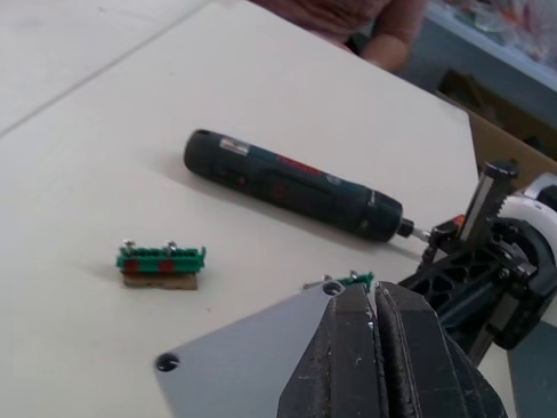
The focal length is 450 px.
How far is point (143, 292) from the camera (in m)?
0.25
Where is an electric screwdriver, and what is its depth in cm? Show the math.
Location: (272, 177)
Endpoints: (297, 212), (314, 168)
Apparent span = sqrt((314 - 297)^2 + (212 - 168)^2) = 47 px
Actual span ≈ 3.5 cm
Distance from the camera = focal length * actual span / apparent span = 450 * 3.5 / 47 = 33.5 cm
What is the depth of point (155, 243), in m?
0.28
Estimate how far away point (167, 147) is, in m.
0.34
